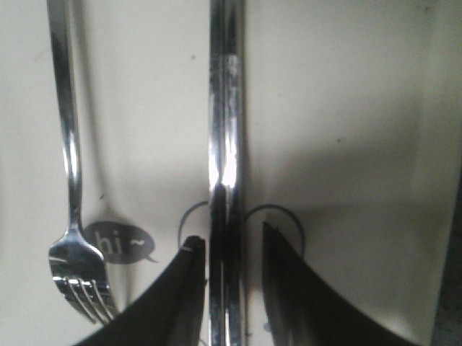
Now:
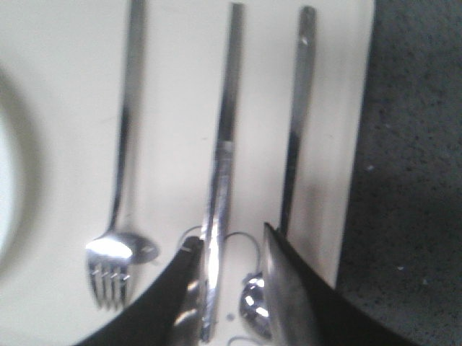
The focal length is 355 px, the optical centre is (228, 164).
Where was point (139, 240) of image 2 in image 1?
[123, 230]
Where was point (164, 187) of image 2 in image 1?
[142, 148]
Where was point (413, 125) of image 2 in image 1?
out of view
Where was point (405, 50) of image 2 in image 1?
out of view
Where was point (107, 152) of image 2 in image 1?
[50, 106]
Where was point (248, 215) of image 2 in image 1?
[279, 178]
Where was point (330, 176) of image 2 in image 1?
[423, 90]
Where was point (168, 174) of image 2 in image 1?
[144, 128]
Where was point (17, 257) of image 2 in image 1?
out of view
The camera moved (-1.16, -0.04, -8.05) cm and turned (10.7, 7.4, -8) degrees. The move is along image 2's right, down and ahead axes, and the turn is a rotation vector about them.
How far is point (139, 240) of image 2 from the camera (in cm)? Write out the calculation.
Match in image 1: (123, 230)
Lens distortion: small
Without the rotation = (123, 230) rotated by (-10.7, -7.4, 8) degrees = (50, 287)
Shift in x = 50 - 139 = -89 px
Pixels from centre = 50 - 228 = -178 px
Depth = (focal length * move right - pixels from centre * move ahead) / shift = (355 * (-1.16) - (-178) * (-8.05)) / (-89) = (-411.8 - 1432.9) / (-89) = -1844.7 / (-89) = 20.7 cm
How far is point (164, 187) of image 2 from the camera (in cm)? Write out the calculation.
Match in image 1: (142, 148)
Lens distortion: small
Without the rotation = (142, 148) rotated by (-10.7, -7.4, 8) degrees = (89, 199)
Shift in x = 89 - 164 = -75 px
Pixels from centre = 89 - 228 = -139 px
Depth = (focal length * move right - pixels from centre * move ahead) / shift = (355 * (-1.16) - (-139) * (-8.05)) / (-75) = (-411.8 - 1118.95) / (-75) = -1530.75 / (-75) = 20.4 cm
